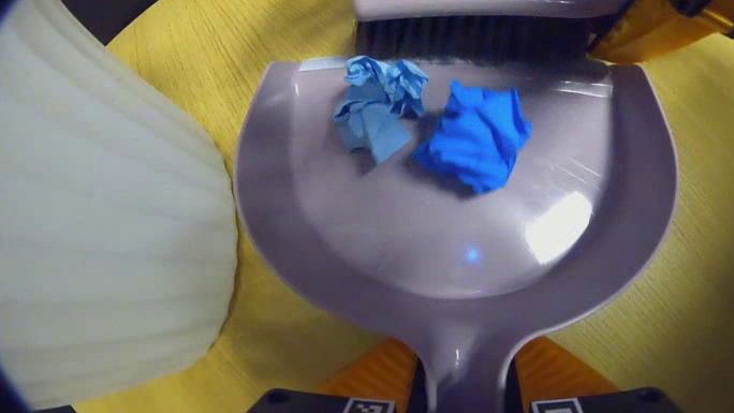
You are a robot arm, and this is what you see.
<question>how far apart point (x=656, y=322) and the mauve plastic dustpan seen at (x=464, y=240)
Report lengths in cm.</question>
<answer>roughly 14.6 centimetres</answer>
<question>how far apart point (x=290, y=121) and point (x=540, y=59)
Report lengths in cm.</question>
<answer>roughly 14.1 centimetres</answer>
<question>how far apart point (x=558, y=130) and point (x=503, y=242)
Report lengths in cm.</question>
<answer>roughly 7.3 centimetres</answer>
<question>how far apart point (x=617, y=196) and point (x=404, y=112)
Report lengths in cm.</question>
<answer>roughly 11.9 centimetres</answer>
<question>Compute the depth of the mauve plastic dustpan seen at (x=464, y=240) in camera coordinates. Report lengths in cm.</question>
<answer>roughly 15.7 centimetres</answer>
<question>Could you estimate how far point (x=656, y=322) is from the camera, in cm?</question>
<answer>roughly 14.6 centimetres</answer>
